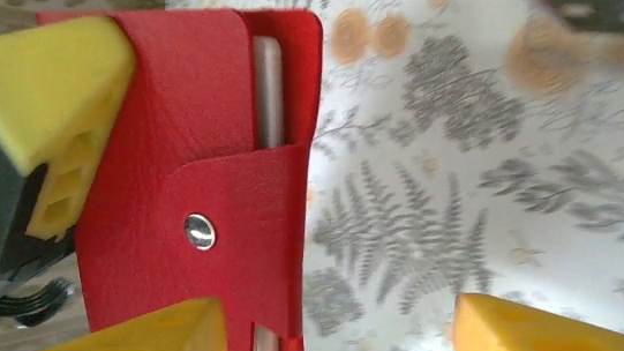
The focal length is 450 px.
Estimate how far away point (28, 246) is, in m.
0.122
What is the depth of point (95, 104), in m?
0.109
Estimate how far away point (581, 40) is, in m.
0.212
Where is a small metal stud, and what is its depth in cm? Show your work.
Position in the image: (198, 228)
Edges: (186, 218), (213, 245)
Apparent span = √((213 − 186)² + (245 − 218)²) = 38 px
Physical span ≈ 1.0 cm
Depth = focal length × physical span / apparent span = 450 × 1.0 / 38 = 11.8 cm
